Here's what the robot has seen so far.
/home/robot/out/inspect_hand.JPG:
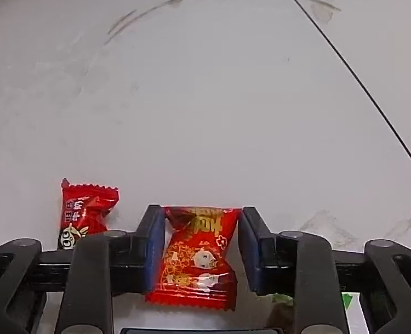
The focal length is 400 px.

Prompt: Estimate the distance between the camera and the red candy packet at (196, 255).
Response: Somewhere near 0.135 m.

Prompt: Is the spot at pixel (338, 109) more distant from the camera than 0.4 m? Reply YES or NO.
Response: NO

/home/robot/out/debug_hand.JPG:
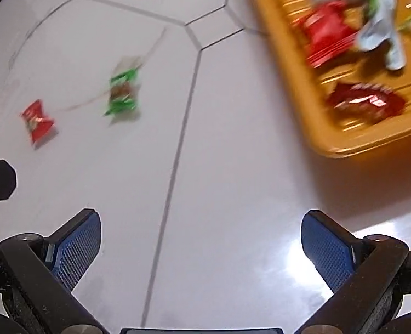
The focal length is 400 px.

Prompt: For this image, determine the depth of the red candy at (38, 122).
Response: 0.360 m, roughly.

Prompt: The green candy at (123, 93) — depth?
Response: Depth: 0.346 m.

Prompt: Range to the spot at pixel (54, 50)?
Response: About 0.443 m from the camera.

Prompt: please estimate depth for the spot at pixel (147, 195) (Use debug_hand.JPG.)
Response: 0.306 m.

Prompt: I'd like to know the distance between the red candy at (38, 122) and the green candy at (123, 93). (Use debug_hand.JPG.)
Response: Estimated: 0.089 m.

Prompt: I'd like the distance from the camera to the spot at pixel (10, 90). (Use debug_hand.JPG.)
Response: Approximately 0.432 m.

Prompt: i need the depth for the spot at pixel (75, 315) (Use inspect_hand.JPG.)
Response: The camera is 0.065 m from the spot at pixel (75, 315).

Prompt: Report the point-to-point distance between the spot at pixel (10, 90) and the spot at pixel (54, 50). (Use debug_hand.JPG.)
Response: About 0.070 m apart.

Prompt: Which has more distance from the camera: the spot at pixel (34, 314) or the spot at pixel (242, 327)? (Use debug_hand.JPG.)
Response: The spot at pixel (242, 327), by depth.

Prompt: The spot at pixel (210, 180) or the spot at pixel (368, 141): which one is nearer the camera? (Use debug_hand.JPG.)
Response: It's the spot at pixel (368, 141).

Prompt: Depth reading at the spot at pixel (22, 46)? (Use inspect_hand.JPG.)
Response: About 0.232 m from the camera.

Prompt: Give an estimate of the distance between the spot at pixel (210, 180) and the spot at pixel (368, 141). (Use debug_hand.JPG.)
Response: It's about 0.128 m.

